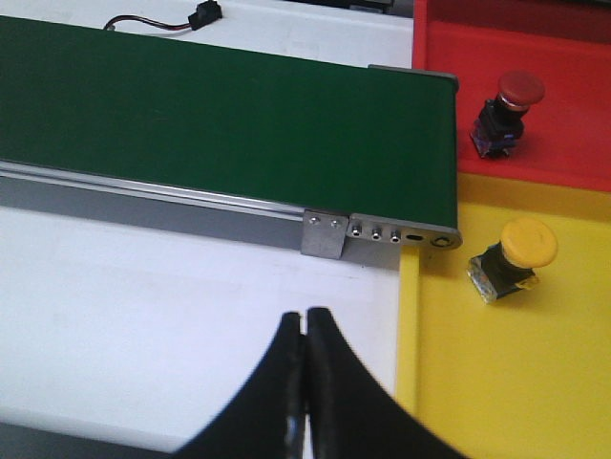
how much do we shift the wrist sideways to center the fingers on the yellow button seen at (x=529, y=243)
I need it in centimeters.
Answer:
15.1 cm to the right.
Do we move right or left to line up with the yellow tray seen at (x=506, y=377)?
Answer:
Right.
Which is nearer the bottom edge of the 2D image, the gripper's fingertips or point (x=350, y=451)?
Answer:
Point (x=350, y=451).
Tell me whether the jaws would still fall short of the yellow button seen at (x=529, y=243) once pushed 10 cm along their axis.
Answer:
Yep.
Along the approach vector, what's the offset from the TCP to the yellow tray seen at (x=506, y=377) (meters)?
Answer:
0.190 m.
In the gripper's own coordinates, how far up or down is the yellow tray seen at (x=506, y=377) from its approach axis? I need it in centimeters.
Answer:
16.1 cm down.
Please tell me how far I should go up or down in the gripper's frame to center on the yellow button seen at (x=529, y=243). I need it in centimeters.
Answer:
5.9 cm down.
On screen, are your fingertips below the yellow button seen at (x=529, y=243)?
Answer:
Yep.
